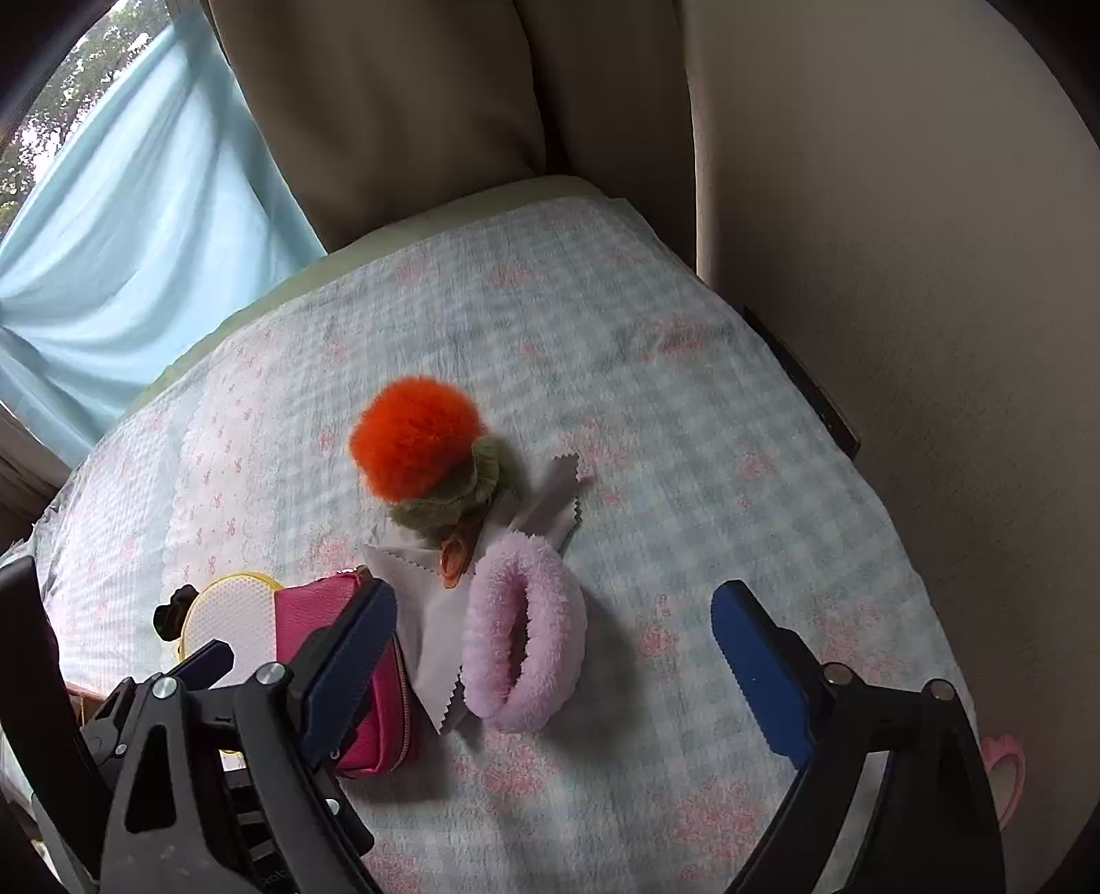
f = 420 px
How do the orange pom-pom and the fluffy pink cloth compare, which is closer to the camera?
The fluffy pink cloth.
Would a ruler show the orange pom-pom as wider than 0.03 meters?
Yes.
